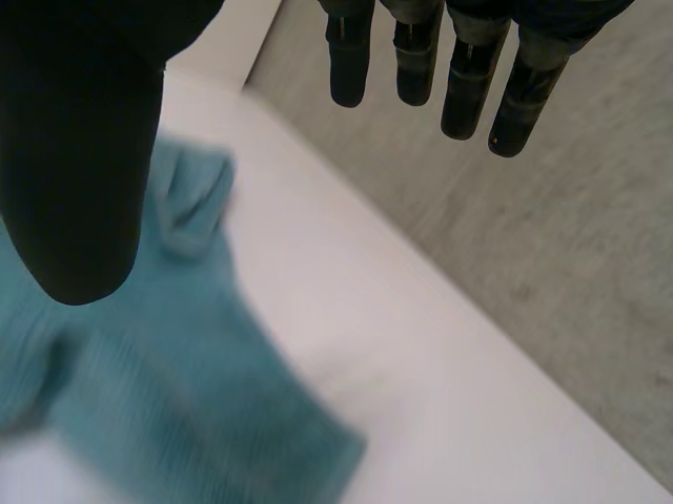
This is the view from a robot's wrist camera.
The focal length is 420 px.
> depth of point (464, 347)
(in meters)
0.590 meters
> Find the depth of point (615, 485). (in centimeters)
51.6 centimeters
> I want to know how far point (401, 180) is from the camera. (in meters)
0.778 meters
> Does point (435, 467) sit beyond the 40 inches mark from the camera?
no
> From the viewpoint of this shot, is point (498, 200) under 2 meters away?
yes
